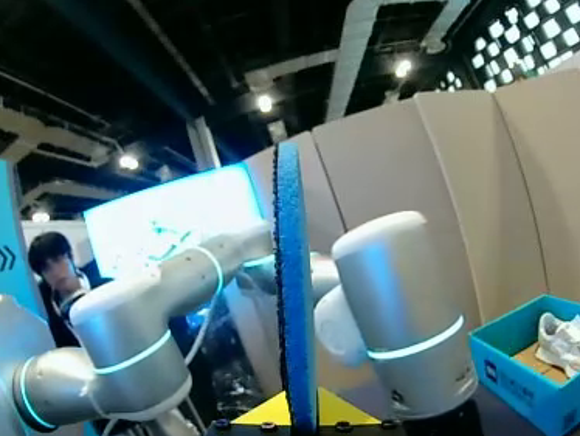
### Which has the larger distance to the camera, the point at (424, 294) or the point at (538, 320)?
I'd go with the point at (538, 320).

### Which object has the greater depth, the point at (276, 78) or the point at (331, 152)?
Looks like the point at (276, 78).

### Which one is less deep in the scene, the point at (177, 59) or the point at (220, 83)?
Closer: the point at (177, 59)

### Tell me the distance from the viewpoint to the point at (323, 117). [m] Round it.
Roughly 6.0 meters from the viewpoint.

### how far away is the point at (323, 117) from the point at (331, 152)
[m] Round it.
The distance is about 4.3 meters.

